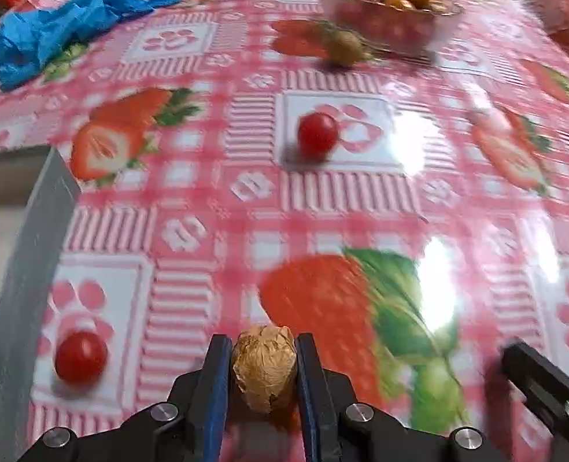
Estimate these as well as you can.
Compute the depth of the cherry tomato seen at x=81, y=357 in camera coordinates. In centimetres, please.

10.6 cm.

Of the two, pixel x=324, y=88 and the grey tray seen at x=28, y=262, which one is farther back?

Pixel x=324, y=88.

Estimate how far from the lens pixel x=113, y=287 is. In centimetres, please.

14.1 cm.

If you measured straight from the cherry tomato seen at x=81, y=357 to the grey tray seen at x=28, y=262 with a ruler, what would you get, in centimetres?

4.9 cm.

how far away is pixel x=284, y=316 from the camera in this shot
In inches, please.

5.4 in.

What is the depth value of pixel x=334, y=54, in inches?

9.0 in.

